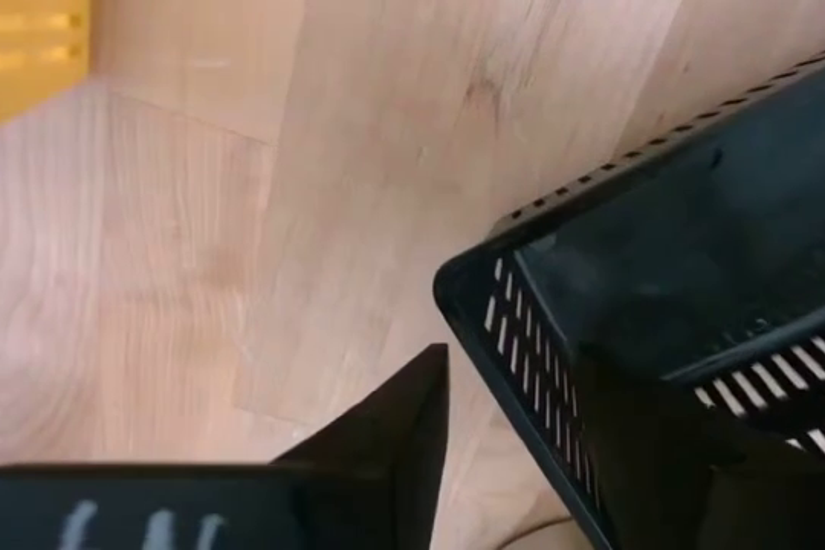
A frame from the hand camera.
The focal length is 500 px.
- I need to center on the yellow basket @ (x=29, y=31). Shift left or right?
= left
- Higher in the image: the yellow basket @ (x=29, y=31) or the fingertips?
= the yellow basket @ (x=29, y=31)
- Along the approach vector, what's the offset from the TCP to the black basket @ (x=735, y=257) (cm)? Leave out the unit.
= 5.0
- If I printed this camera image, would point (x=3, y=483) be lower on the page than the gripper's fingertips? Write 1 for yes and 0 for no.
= 1
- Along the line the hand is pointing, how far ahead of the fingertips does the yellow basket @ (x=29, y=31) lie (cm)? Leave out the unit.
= 2.2
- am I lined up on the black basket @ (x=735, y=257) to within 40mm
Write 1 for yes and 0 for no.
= 0
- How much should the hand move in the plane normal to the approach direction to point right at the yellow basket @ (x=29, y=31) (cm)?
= 10.5 to the left and 6.8 up
